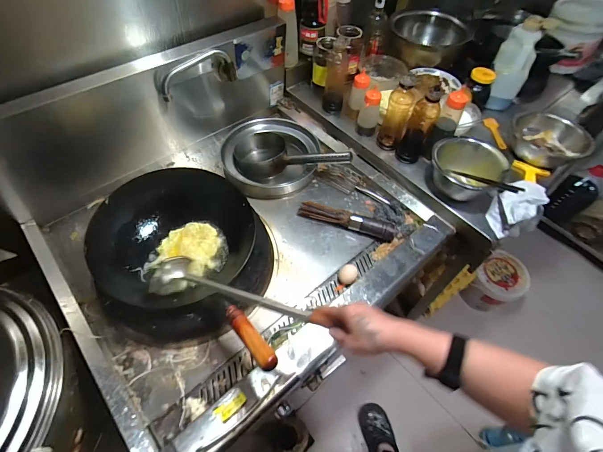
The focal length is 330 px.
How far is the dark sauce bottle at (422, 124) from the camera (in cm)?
87.2
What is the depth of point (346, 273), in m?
0.807
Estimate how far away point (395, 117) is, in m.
0.875
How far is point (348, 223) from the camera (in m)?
0.888
